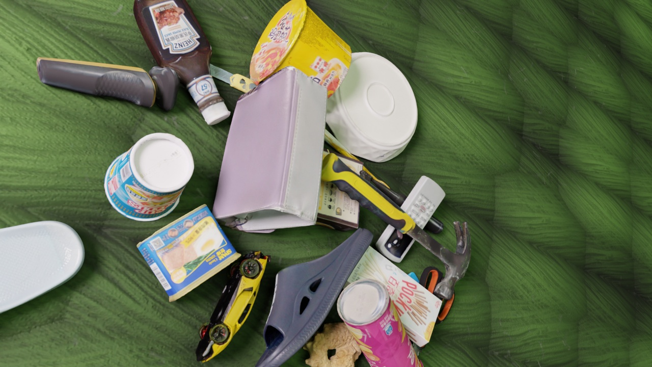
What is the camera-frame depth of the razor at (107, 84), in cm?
60.4
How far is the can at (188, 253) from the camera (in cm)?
59.7
